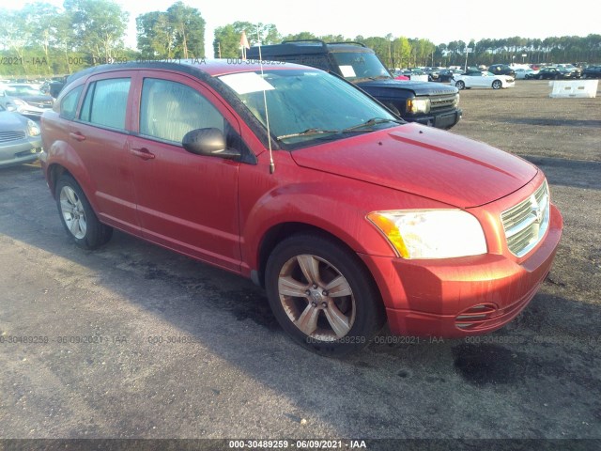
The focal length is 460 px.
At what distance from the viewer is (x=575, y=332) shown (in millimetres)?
3031

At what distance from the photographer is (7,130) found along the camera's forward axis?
28.7ft

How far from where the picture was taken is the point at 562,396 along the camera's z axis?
247 cm

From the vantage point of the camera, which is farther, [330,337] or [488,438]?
[330,337]

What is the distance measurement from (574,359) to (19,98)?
17.8m

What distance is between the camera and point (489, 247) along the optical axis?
2.42 metres

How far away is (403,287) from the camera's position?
2.42 metres

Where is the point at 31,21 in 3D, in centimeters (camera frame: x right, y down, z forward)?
(-3218, -2443, 5500)

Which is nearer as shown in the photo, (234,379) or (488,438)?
(488,438)

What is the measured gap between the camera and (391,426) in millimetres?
2316

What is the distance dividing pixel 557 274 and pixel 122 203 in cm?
374

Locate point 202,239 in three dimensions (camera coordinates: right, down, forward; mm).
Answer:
(-729, 101, 3414)

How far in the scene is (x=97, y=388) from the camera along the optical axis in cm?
268

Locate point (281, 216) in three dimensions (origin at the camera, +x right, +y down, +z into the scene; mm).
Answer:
(-116, -54, 2771)

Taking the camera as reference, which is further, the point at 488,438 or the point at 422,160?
the point at 422,160

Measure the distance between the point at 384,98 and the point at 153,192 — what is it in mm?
5794

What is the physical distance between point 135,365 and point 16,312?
55.2 inches

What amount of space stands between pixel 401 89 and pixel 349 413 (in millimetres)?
6954

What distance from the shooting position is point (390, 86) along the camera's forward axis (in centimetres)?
841

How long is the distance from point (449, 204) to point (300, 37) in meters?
79.3

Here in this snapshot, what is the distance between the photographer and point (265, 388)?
2625 millimetres
